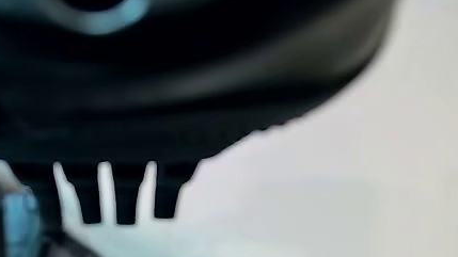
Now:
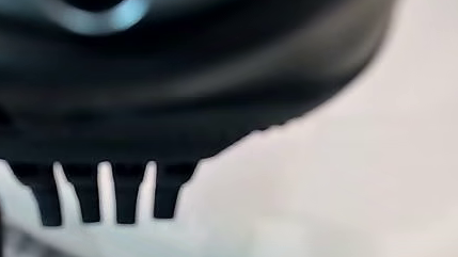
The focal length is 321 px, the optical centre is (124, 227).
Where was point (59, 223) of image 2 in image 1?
on the gripper
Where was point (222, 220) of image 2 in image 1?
hidden
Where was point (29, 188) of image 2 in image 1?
on the gripper
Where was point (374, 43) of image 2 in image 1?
on the gripper
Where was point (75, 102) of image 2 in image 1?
on the gripper
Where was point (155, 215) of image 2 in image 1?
on the gripper
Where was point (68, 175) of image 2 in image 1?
on the gripper
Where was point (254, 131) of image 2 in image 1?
on the gripper
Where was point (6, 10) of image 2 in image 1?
on the gripper
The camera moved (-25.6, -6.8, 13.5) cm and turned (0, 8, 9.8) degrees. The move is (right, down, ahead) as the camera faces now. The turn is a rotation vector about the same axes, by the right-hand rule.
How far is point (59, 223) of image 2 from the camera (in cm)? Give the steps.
Same point in image 1: it moves with the camera, so can't triangulate
Depth by eye ≈ 11.7 cm
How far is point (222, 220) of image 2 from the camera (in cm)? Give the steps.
Same point in image 1: hidden, so can't triangulate
Depth by eye ≈ 27.9 cm
